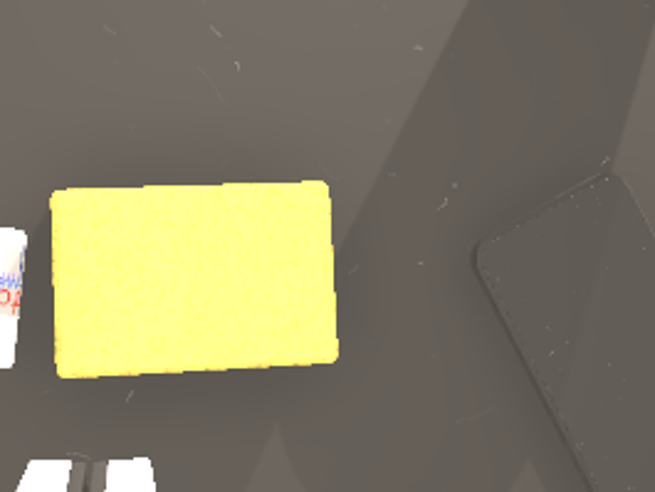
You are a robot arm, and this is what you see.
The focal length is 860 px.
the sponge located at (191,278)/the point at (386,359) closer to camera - The sponge located at (191,278)
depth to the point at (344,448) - 35.8 cm
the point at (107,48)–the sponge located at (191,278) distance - 10.2 cm
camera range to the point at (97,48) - 32.8 cm
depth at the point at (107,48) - 32.9 cm
